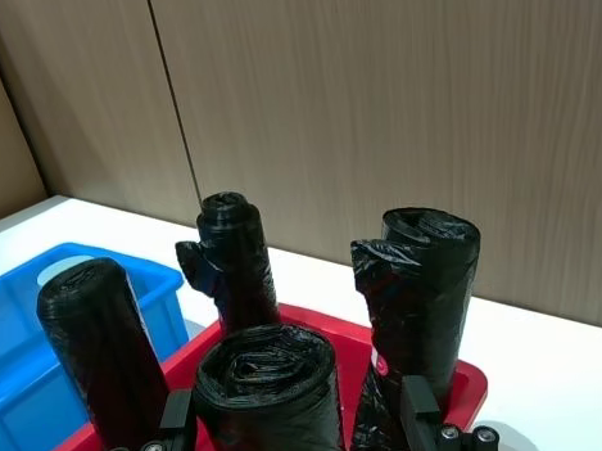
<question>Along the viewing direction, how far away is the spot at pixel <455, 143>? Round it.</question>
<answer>40 cm.</answer>
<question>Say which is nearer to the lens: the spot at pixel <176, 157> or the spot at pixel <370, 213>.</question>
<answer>The spot at pixel <370, 213>.</answer>
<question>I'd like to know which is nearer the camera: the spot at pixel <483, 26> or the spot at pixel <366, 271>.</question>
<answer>The spot at pixel <366, 271>.</answer>
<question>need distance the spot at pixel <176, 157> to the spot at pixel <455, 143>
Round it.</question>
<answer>35 cm.</answer>
